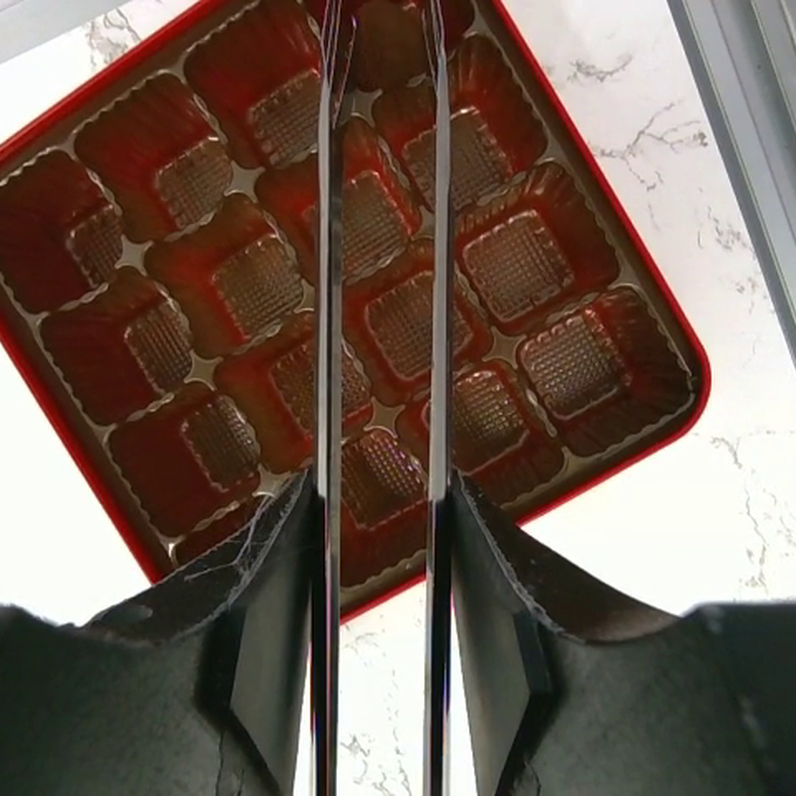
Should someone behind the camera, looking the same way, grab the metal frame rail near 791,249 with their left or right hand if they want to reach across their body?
left
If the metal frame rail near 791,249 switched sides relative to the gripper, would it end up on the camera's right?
no
